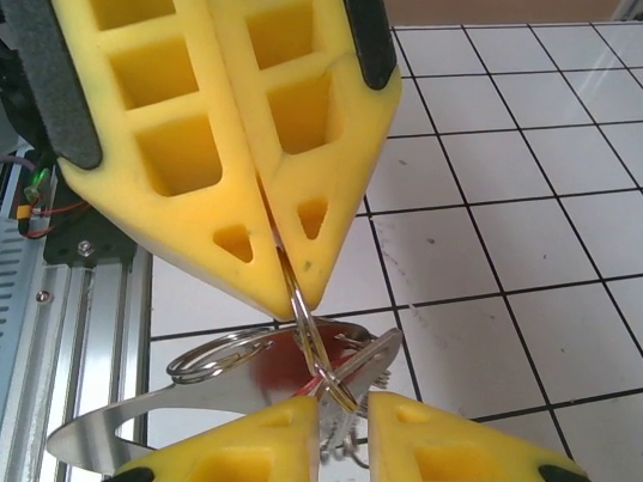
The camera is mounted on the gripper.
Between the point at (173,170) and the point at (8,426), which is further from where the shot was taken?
The point at (8,426).
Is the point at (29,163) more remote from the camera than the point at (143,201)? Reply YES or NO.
YES.
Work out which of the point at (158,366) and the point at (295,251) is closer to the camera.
The point at (295,251).
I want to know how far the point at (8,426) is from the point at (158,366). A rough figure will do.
103 mm.
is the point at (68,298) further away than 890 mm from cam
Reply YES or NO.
NO.
